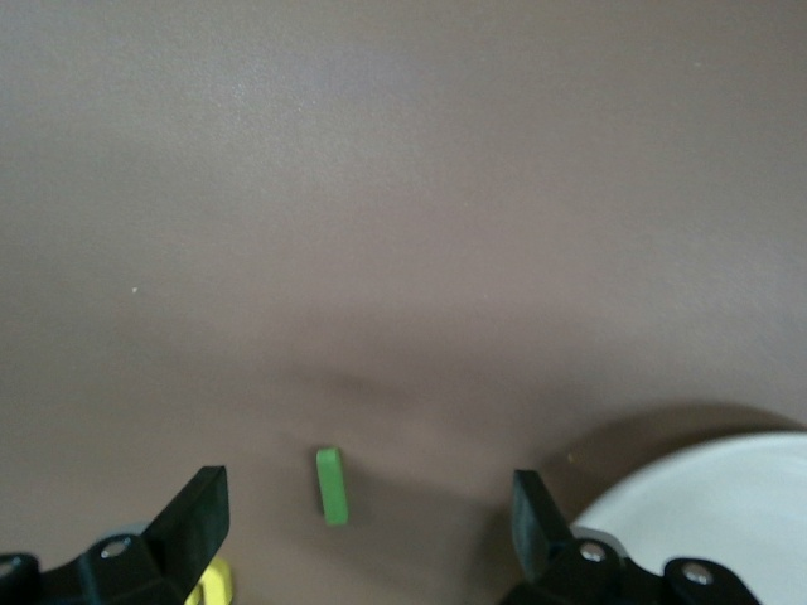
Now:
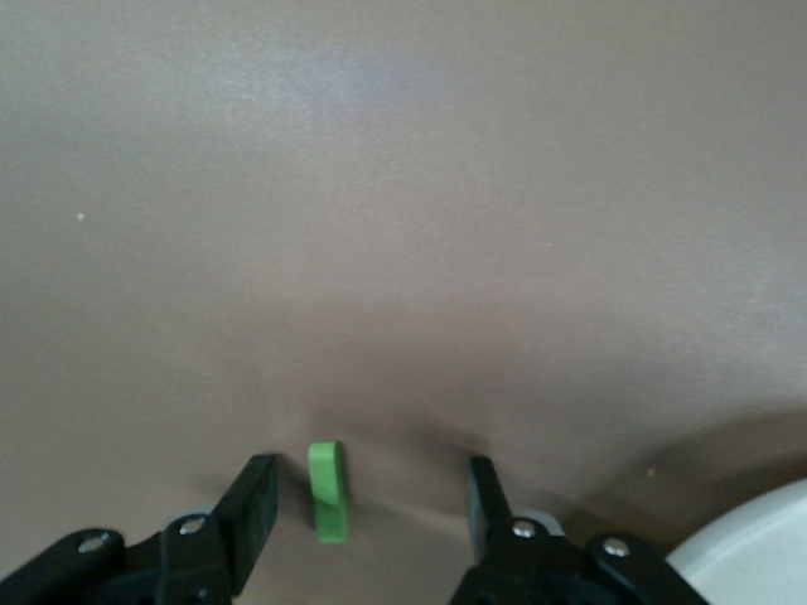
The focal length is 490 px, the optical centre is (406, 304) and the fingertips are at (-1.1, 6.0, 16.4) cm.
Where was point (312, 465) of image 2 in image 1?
[319, 467]
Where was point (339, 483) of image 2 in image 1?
[342, 478]
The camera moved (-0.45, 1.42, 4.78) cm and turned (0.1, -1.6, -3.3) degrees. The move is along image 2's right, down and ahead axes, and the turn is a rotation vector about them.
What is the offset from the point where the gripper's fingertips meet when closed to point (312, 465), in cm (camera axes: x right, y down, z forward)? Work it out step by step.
Same point in image 1: (319, 467)
Lens distortion: small
Corrected for the turn = (319, 467) rotated by (-0.1, 1.6, 3.3) degrees = (324, 462)
Parallax in x = 324 - 312 = 12 px
Pixels from centre = 324 - 406 = -82 px
Depth = (focal length * move right - pixels from centre * move ahead) / parallax = (490 * (-0.45) - (-82) * 4.78) / 12 = (-220.5 - (-391.96)) / 12 = 171.46 / 12 = 14.3 cm
Right of the camera = (x - centre x) * depth / focal length = (312 - 406) * 14.3 / 490 = -2.7 cm
Down from the camera = (y - centre y) * depth / focal length = (465 - 304) * 14.3 / 490 = 4.7 cm
From the fingertips = (right, down, depth) - fingertips = (-2.7, 4.7, 14.3) - (-1.1, 6.0, 16.4) = (-1.6, -1.3, -2.1) cm
Between the fingers? maybe
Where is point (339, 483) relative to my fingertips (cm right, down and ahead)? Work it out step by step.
Same point in image 1: (342, 478)
Lens distortion: small
Corrected for the turn = (342, 478) rotated by (-0.1, 1.6, 3.3) degrees = (346, 475)
Parallax in y = 475 - 483 = -8 px, too small to triangulate
Depth by eye: about 15.2 cm
Right of the camera = (x - centre x) * depth / focal length = (339 - 406) * 15.2 / 490 = -2.1 cm
Down from the camera = (y - centre y) * depth / focal length = (483 - 304) * 15.2 / 490 = 5.6 cm
From the fingertips = (right, down, depth) - fingertips = (-2.1, 5.6, 15.2) - (-1.1, 6.0, 16.4) = (-1.0, -0.4, -1.2) cm
Between the fingers? yes
